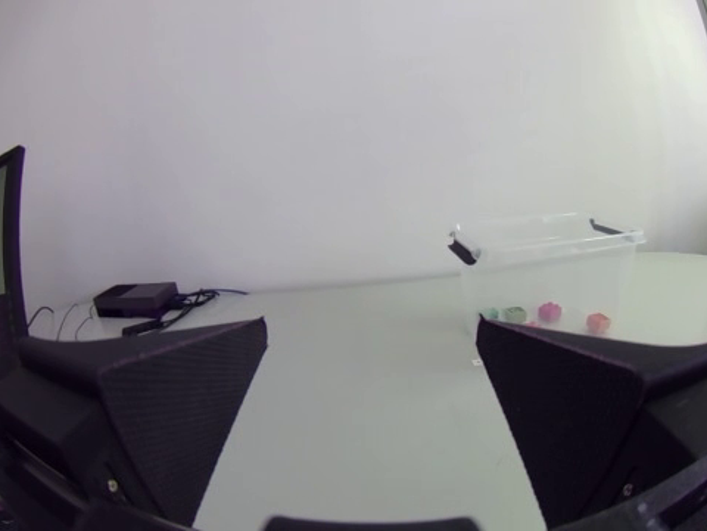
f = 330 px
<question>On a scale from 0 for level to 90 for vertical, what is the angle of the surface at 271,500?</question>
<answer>0 degrees.</answer>
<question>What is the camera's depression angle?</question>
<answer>17 degrees.</answer>
